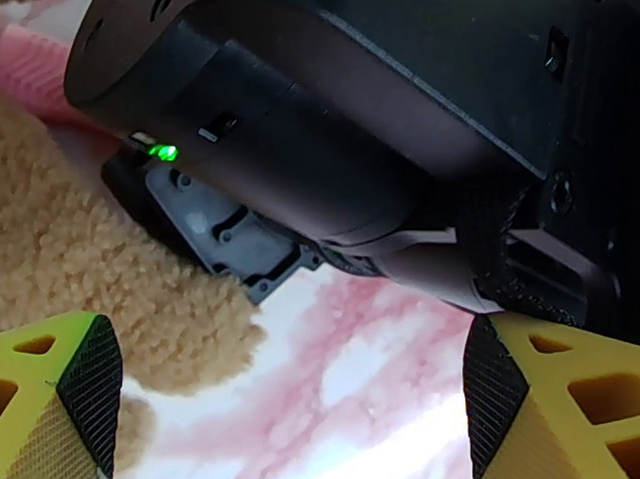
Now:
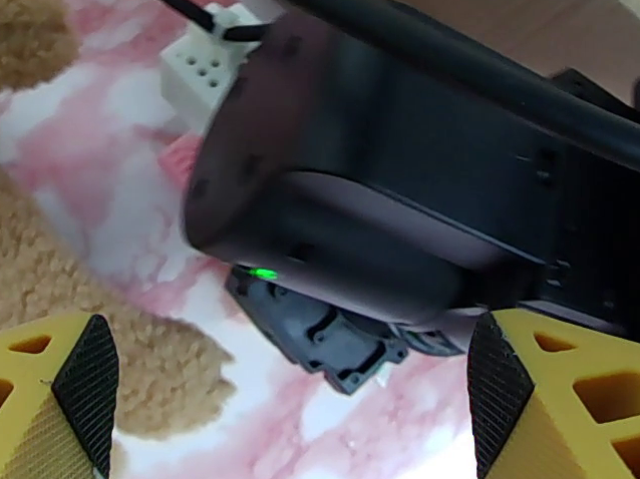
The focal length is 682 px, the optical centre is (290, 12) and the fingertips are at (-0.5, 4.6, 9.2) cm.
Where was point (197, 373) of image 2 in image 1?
[228, 318]
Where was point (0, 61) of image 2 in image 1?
out of view
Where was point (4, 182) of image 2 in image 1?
[9, 107]
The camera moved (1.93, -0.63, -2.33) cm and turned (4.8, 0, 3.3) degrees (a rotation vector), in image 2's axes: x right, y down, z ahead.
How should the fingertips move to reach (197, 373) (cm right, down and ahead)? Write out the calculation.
Match in image 1: (228, 318)
Lens distortion: too large to triangulate
Depth ≈ 19.5 cm
Right of the camera ≈ -3.0 cm
Down from the camera ≈ 11.7 cm
Offset = (right, down, depth) − fingertips = (-3.0, 11.7, 19.5) − (-0.5, 4.6, 9.2) = (-2.5, 7.1, 10.3) cm
Between the fingers? no
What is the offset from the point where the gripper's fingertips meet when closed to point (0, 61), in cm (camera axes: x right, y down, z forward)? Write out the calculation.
Match in image 1: out of view, so can't triangulate
Depth ≈ 21.2 cm
Right of the camera ≈ -9.7 cm
Down from the camera ≈ 1.6 cm
Offset = (right, down, depth) − fingertips = (-9.7, 1.6, 21.2) − (-0.5, 4.6, 9.2) = (-9.2, -3.0, 12.0) cm
Between the fingers? no
